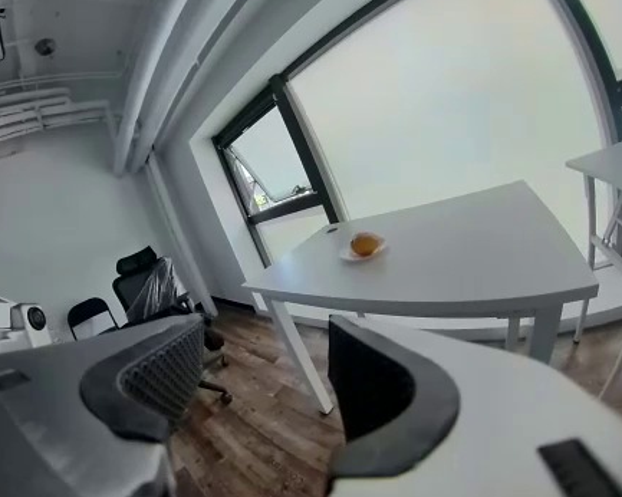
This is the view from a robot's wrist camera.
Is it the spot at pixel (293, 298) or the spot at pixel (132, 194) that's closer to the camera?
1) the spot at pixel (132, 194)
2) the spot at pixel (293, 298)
2
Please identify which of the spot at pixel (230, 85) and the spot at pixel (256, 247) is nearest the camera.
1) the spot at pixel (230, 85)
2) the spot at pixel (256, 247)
1
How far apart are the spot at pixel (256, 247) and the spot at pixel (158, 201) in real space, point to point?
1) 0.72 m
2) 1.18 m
2
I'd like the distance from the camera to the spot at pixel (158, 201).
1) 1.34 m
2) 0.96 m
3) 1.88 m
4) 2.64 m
3
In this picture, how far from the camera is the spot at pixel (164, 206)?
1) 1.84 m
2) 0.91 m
1
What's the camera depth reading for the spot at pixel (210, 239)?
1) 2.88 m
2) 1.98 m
2
